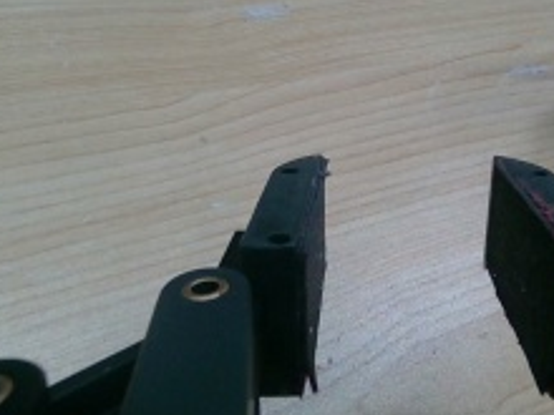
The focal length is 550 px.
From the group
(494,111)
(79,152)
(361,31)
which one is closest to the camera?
(79,152)

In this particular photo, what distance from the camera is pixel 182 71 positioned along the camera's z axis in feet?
0.724

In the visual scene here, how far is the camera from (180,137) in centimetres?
19.5

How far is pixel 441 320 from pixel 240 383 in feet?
0.349

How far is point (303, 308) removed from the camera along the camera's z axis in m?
0.076

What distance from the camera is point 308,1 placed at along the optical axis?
26.4cm

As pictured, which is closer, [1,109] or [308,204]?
[308,204]

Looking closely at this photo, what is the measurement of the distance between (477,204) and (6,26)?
0.201 metres

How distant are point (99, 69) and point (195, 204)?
0.082 meters

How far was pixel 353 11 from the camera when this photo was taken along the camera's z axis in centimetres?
25.9

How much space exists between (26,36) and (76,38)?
19 mm

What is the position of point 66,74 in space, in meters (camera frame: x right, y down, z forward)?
(-0.079, -0.051, 0.217)

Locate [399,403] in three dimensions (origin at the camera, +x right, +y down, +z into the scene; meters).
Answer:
(0.030, 0.048, 0.133)

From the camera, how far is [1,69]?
21.8 centimetres

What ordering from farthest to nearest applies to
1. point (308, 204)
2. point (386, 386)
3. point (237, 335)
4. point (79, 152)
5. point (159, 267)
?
point (79, 152)
point (159, 267)
point (386, 386)
point (308, 204)
point (237, 335)

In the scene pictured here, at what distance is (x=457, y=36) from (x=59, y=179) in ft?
0.598

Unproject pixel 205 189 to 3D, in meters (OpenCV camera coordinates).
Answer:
(-0.022, -0.006, 0.179)

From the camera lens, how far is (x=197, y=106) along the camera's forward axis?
20.6 cm

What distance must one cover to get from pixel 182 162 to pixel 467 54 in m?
0.140

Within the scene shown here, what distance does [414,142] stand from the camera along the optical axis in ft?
0.646

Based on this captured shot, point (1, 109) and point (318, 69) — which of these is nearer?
point (1, 109)

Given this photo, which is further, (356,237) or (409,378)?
(356,237)

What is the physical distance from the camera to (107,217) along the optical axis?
0.559 feet
